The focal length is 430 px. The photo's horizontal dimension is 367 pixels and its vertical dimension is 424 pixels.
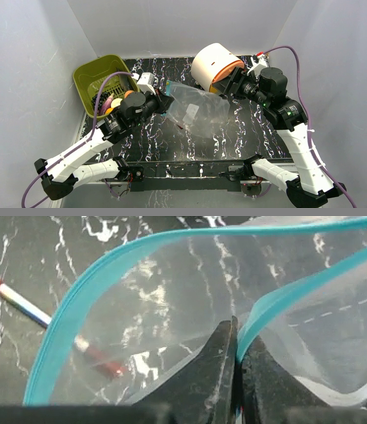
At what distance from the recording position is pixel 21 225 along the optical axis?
0.419 m

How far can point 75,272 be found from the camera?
430 millimetres

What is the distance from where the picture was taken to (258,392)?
3.48 inches

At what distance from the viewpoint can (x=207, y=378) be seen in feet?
0.317

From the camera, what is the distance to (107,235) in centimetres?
44.8

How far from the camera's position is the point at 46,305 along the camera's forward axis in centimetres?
41.5

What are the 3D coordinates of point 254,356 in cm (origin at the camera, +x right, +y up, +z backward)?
(1.8, -0.9, -10.8)

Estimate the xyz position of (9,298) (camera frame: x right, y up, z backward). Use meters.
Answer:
(-0.151, 0.020, -0.398)

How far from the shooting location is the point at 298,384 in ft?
0.299

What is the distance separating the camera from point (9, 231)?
41.4cm

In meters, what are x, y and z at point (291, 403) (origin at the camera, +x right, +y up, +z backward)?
(0.021, -0.016, -0.081)

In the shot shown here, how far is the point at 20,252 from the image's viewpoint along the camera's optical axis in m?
0.415
